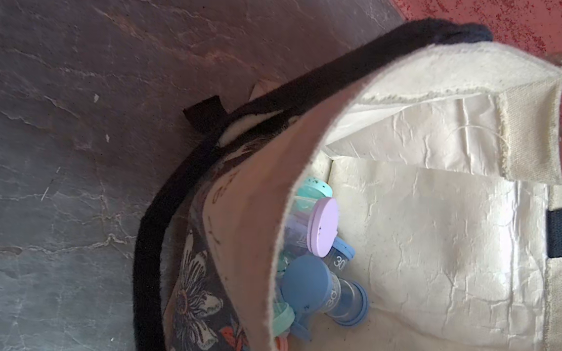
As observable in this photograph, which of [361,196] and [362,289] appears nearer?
[362,289]

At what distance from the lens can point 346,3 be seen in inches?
18.37

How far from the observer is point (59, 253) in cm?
23.2

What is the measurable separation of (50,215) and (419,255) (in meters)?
0.311

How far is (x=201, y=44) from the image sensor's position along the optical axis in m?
0.326

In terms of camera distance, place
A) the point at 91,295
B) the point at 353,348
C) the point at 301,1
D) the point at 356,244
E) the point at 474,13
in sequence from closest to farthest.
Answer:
the point at 91,295 → the point at 353,348 → the point at 356,244 → the point at 301,1 → the point at 474,13

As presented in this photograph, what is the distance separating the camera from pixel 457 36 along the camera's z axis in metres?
0.130

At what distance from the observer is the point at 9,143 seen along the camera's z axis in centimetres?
22.5

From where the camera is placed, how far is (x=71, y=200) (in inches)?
9.52

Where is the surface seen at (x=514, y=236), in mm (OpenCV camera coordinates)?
(192, 48, 268)

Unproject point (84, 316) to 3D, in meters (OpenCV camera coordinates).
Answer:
(-0.143, 0.097, 0.235)

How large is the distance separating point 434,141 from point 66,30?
28.7 centimetres

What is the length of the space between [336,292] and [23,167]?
26.6 cm

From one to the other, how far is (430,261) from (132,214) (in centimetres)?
26.9

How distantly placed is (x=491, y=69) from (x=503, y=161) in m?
0.107

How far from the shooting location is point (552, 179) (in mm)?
230

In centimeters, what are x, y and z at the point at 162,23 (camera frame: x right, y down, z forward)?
(-10.4, -12.3, 30.5)

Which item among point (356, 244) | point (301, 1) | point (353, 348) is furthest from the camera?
point (301, 1)

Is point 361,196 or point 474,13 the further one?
point 474,13

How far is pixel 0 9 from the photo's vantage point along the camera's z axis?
0.768 feet

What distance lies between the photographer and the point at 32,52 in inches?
9.50

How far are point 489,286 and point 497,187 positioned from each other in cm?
8.1

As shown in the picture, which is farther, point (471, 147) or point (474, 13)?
point (474, 13)
